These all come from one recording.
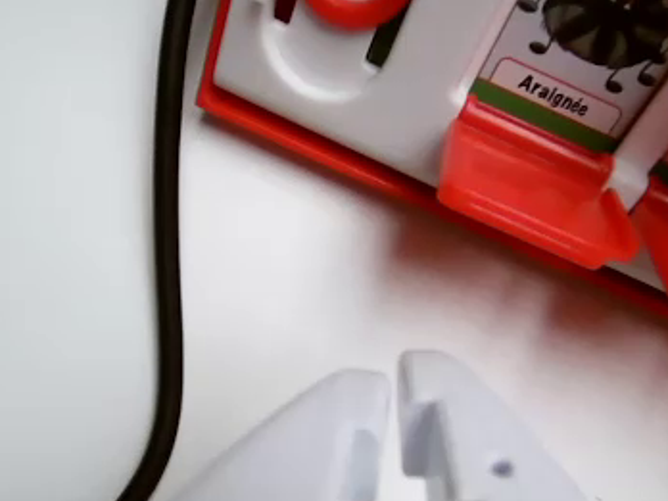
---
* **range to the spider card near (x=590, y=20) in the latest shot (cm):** 10.4
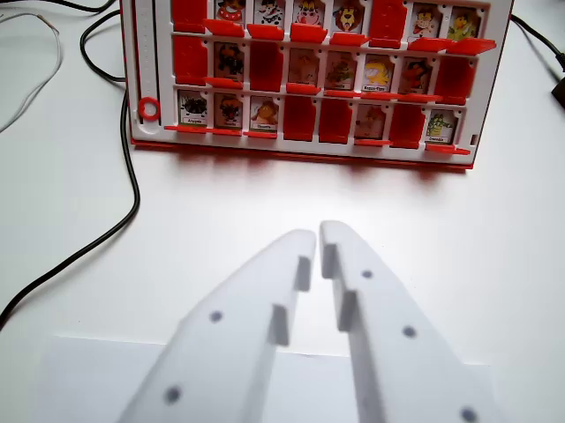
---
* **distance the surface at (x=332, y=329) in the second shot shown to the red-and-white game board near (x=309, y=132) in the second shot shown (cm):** 16.3
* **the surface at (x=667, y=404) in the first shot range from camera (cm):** 12.2
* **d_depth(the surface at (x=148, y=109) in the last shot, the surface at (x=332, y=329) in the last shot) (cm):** 5.0
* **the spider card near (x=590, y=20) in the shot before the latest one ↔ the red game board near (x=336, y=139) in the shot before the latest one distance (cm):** 4.3
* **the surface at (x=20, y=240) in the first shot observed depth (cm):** 12.0
